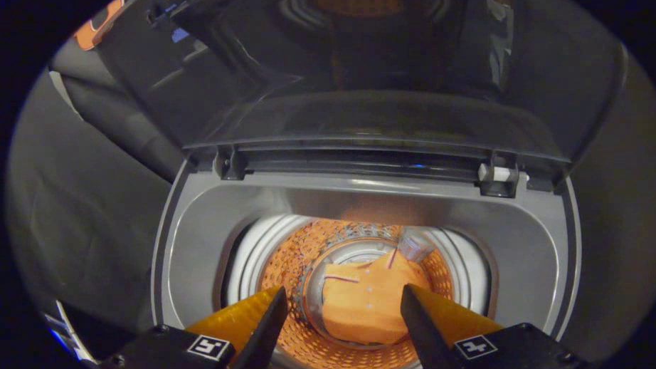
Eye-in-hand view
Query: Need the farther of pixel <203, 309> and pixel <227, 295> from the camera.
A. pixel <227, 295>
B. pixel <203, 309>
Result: A.
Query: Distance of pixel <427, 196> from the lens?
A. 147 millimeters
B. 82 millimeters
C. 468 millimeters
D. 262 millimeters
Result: A.
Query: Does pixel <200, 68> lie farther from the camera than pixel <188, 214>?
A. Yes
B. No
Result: B.
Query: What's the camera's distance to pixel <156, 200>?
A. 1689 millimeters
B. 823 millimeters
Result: B.
